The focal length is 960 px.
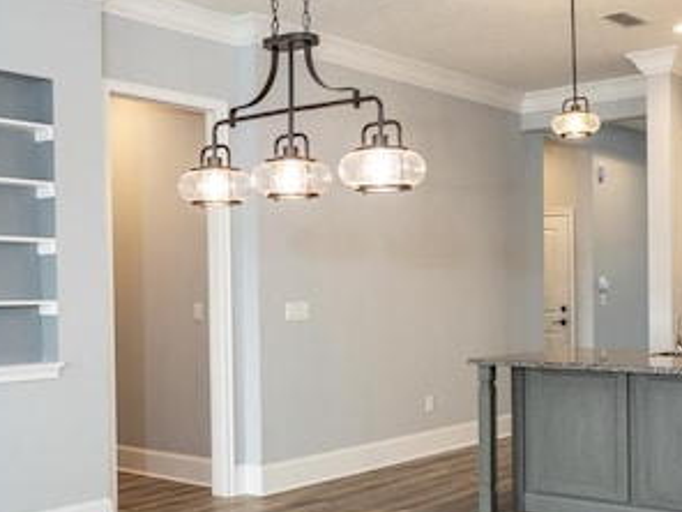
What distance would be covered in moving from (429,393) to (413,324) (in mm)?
572

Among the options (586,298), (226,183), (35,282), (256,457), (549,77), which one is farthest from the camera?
(586,298)

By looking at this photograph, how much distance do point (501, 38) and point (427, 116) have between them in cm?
107

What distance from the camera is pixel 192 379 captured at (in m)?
6.38

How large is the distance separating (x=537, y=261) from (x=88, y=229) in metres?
4.44

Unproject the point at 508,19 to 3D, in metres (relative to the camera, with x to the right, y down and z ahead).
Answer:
(1.03, -1.45, 5.91)

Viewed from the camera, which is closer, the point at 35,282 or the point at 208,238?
the point at 35,282

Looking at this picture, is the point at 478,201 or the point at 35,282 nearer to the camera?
the point at 35,282

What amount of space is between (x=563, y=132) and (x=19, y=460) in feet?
10.3

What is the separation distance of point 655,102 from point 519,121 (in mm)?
1641

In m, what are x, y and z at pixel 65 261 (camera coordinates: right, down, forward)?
(-1.38, 0.03, 4.98)

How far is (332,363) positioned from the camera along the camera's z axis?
645 cm

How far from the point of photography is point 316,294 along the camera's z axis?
6358 millimetres

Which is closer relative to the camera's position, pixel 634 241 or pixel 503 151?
pixel 503 151

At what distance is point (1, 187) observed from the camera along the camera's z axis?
4.98 meters

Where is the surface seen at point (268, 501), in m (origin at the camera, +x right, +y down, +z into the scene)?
(-0.43, 1.48, 5.76)

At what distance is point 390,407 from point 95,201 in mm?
2782

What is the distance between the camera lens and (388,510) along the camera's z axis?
544cm

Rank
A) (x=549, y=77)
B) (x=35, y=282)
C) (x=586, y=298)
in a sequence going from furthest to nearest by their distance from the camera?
(x=586, y=298), (x=549, y=77), (x=35, y=282)

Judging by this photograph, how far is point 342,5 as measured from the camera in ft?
18.7

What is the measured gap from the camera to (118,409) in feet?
22.9

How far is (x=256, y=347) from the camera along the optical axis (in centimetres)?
595

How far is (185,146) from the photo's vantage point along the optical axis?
6362 mm
